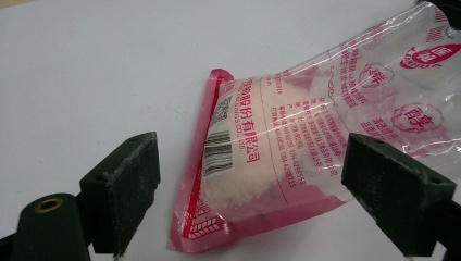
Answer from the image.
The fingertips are 7.0 cm off the tabletop.
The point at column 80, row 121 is 0.0 cm above the tabletop.
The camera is 16.3 cm above the tabletop.
